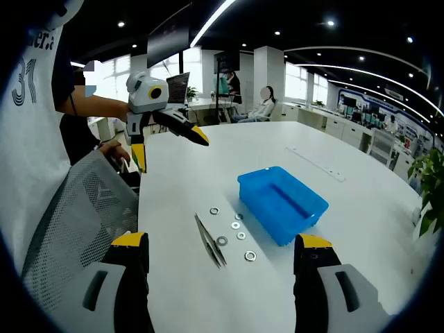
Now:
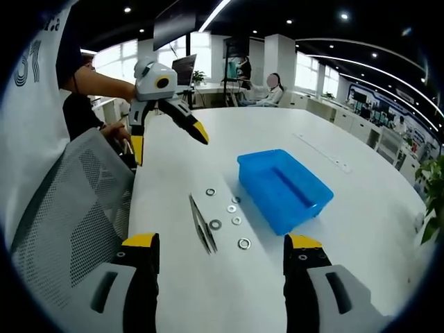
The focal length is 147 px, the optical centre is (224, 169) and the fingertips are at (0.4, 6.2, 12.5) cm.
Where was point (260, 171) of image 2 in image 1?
[259, 188]
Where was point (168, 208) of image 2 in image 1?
[174, 227]
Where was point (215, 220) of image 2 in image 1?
[221, 237]
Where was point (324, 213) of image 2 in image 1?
[321, 222]
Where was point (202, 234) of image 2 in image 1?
[211, 250]
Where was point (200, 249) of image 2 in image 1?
[211, 264]
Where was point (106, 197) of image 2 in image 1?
[108, 215]
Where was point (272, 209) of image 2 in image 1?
[273, 223]
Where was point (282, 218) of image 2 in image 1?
[282, 230]
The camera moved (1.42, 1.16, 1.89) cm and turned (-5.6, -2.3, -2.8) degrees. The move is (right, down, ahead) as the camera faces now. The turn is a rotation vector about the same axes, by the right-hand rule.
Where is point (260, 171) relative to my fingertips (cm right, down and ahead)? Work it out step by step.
Match in image 1: (259, 188)
Lens distortion: small
Without the rotation = (259, 188) rotated by (5.6, 2.3, 2.8) degrees = (264, 175)
Shift in x = 264 - 260 = 4 px, too small to triangulate
Depth ~ 32.6 cm
Right of the camera ~ 8.2 cm
Down from the camera ~ 0.5 cm
Offset = (right, down, depth) - fingertips = (8.2, 0.5, 32.6) - (0.4, 6.2, 12.5) = (7.8, -5.7, 20.1) cm
If I closed now, would that point be between the fingertips? no
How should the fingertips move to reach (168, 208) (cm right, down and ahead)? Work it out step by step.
Match in image 1: (174, 227)
Lens distortion: too large to triangulate
Depth ~ 24.4 cm
Right of the camera ~ -10.0 cm
Down from the camera ~ 7.0 cm
Offset = (right, down, depth) - fingertips = (-10.0, 7.0, 24.4) - (0.4, 6.2, 12.5) = (-10.4, 0.8, 11.9) cm
If I closed now, would that point be between the fingertips? no
